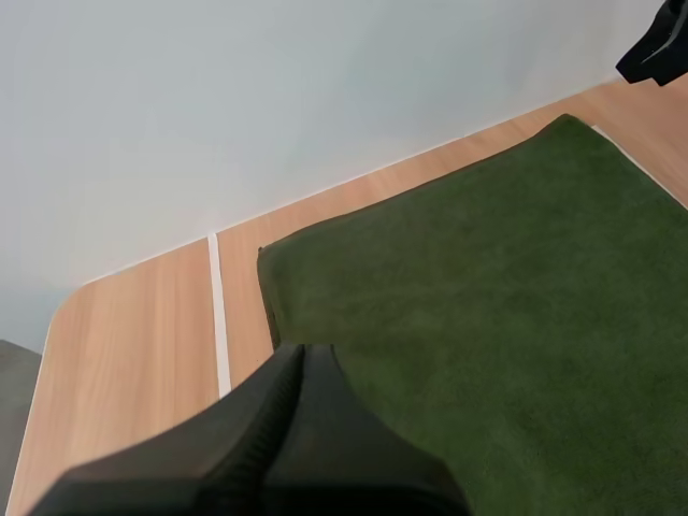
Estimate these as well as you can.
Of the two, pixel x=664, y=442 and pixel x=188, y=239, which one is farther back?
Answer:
pixel x=188, y=239
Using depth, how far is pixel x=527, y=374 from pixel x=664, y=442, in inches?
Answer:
3.6 inches
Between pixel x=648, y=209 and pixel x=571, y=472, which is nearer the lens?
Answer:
pixel x=571, y=472
